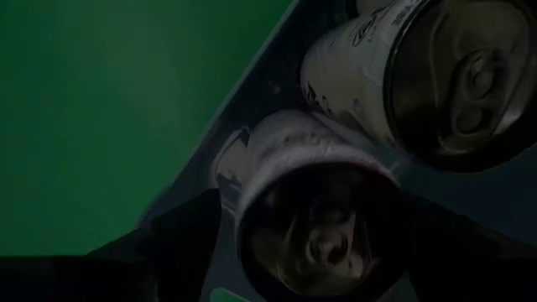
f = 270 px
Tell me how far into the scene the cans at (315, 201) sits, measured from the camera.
3.0 in
